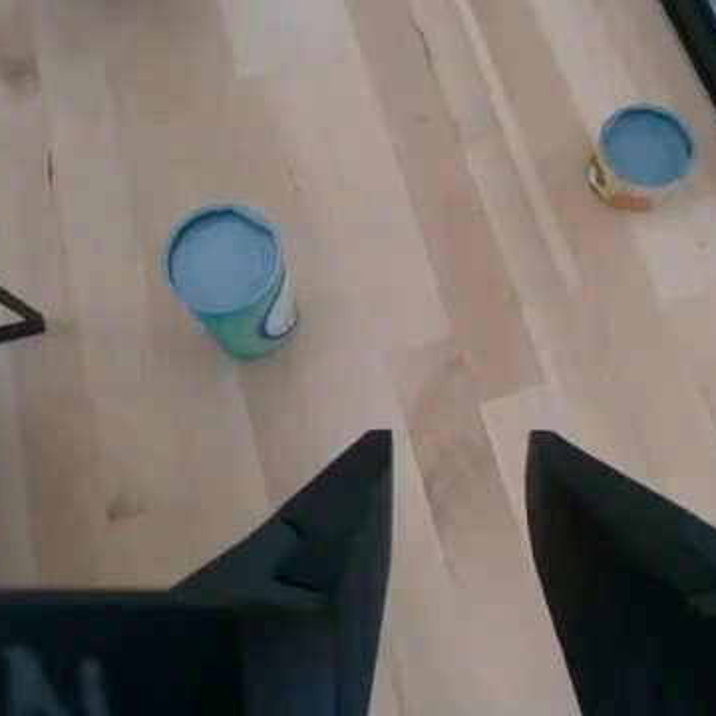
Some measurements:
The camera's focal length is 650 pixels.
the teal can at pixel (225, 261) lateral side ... left
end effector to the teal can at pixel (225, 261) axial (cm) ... 25
